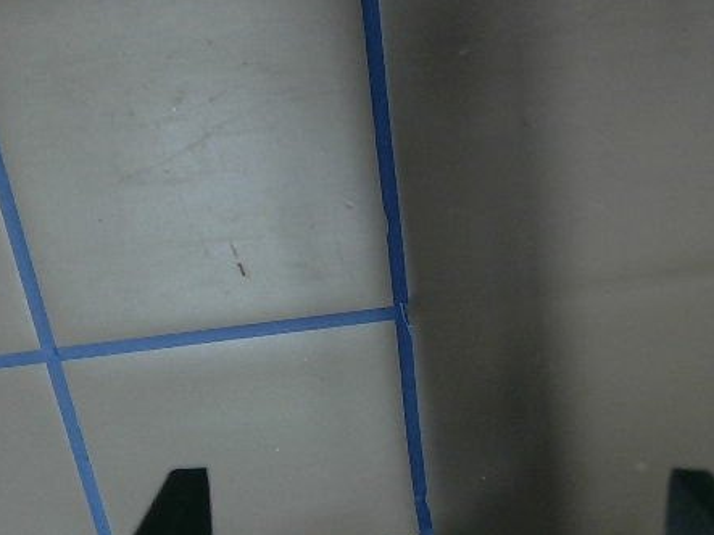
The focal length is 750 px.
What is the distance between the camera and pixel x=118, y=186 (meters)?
Around 0.469 meters.
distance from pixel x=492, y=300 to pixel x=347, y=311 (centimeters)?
Straight line: 9.9 centimeters.
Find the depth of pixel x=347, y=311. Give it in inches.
Its depth is about 19.9 inches.
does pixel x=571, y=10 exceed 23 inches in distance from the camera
no
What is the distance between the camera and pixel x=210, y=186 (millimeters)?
471 millimeters, roughly.
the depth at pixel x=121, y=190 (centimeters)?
Depth: 47.0 centimeters.
